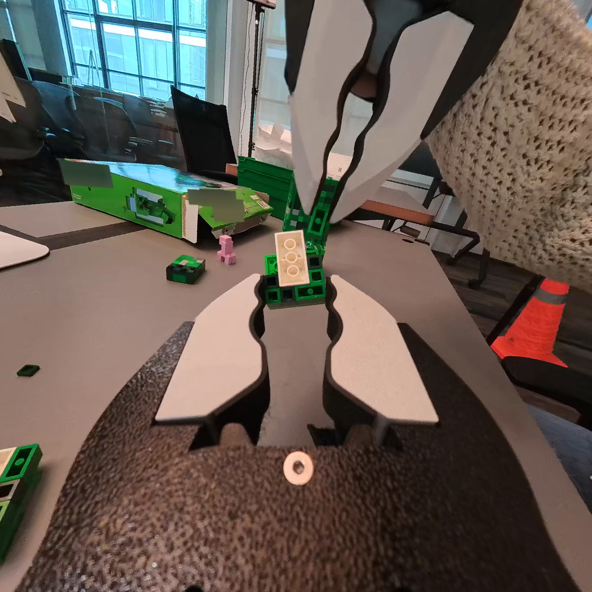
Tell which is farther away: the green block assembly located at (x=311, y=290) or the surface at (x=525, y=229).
The surface at (x=525, y=229) is further away.
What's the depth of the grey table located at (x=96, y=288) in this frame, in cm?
Close to 26.9 cm.
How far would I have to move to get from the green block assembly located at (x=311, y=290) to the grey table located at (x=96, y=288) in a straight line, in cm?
They're about 26.4 cm apart.
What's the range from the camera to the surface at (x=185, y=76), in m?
Looks like 3.808 m.
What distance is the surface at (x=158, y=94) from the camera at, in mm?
It's 3944 mm away.
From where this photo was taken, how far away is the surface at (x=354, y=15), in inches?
Estimated at 4.0 in.
